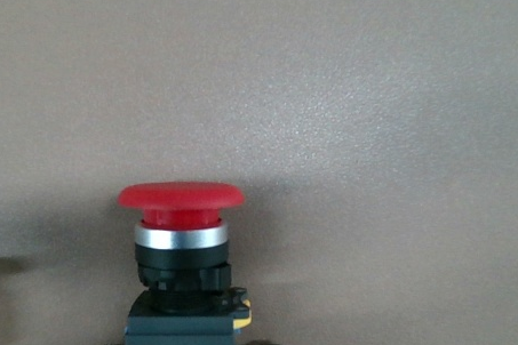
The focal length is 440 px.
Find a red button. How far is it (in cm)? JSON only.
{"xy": [173, 205], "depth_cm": 13.8}
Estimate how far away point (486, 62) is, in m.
0.16
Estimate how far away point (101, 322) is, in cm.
16.5
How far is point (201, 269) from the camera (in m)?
0.14
